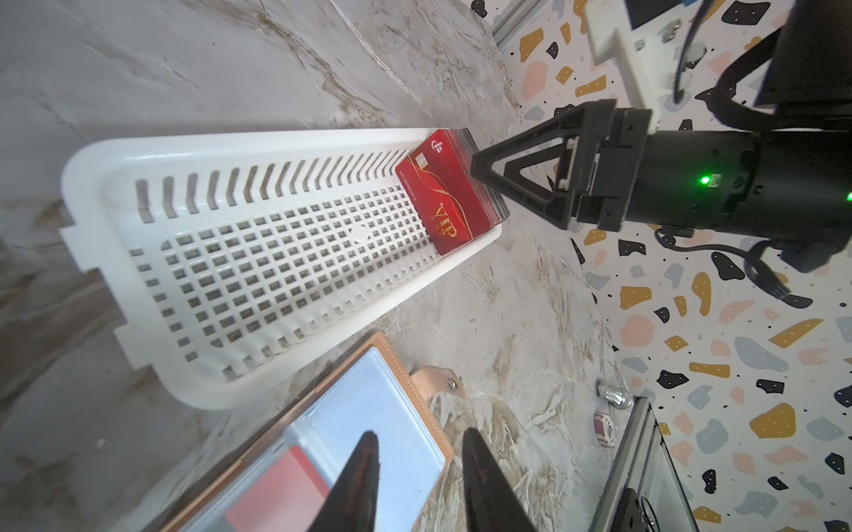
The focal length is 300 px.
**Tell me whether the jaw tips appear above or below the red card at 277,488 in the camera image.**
Above.

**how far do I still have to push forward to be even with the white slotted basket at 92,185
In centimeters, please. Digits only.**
4.5

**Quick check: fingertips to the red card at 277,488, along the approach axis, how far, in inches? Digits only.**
1.0

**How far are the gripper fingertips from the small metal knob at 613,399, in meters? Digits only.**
0.438

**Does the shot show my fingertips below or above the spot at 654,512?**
Above.

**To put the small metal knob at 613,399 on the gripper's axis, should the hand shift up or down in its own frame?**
down

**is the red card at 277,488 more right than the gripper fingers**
No.

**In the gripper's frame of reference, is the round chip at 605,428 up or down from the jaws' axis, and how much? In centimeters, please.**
down by 25.2

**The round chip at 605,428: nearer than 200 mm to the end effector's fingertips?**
No.

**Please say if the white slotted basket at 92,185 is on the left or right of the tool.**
left

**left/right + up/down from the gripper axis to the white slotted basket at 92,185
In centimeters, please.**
left by 11.6 and up by 6.8

